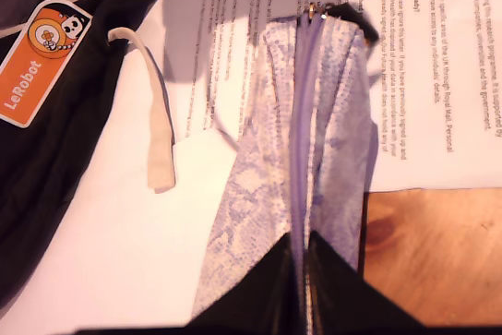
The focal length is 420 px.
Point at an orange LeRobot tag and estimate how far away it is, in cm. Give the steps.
Location: (36, 62)
Opposite edges: (1, 117), (72, 3)
Span in the image = √((72 − 1)² + (117 − 3)²) = 134 px
Real span ≈ 10.0 cm
Depth = focal length × real span / span in the image = 420 × 10.0 / 134 = 31.3 cm
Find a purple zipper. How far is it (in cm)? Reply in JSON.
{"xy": [304, 113], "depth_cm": 13.4}
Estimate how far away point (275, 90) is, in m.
0.15
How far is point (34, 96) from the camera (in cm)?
31.6
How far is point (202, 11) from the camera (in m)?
0.29
